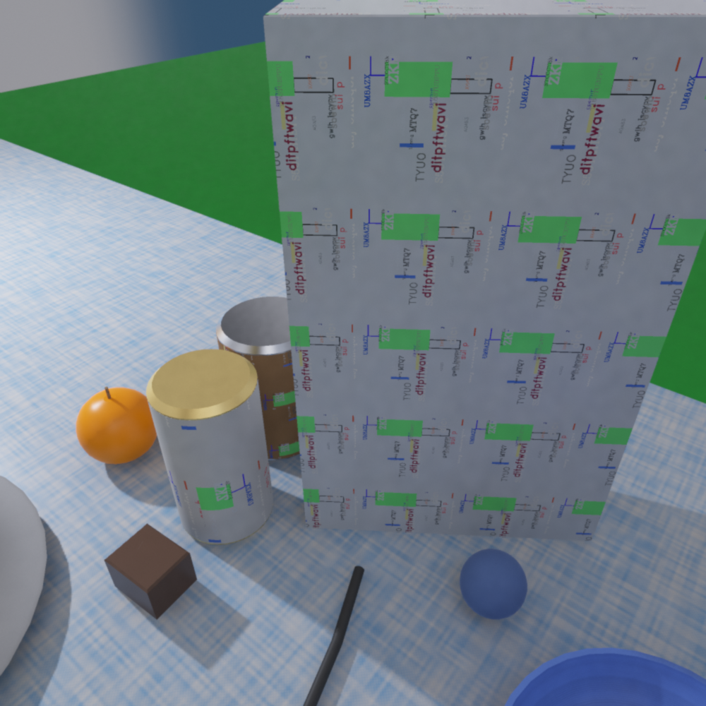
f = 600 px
Tell me the distance between the camera and the ball located at <493, 584>. I need it in mm. Answer in JSON. Answer: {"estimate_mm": 343}
Depth estimate for the block located at <151, 570>, please. I need it in mm. Answer in JSON. Answer: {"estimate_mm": 358}
what is distance of the can located at <213, 443> to the camera
I need it in mm. Answer in JSON. Answer: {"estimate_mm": 350}
Need depth of the surface at <207, 55> from the camera. I need it in mm. Answer in JSON. Answer: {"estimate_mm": 5161}
How far do you reckon the can located at <213, 443> is from the block located at <151, 570> (mm)? Answer in JSON. Answer: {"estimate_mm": 87}
Could you estimate how far the surface at <194, 282> is from the camera (mm)? Answer in JSON. Answer: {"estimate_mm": 701}
Is the surface at <446, 363> more distant from the camera than 600 millimetres? Answer in JSON. Answer: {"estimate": false}
is the surface at <190, 387> further away than 600 millimetres from cam
Answer in JSON. Answer: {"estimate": false}
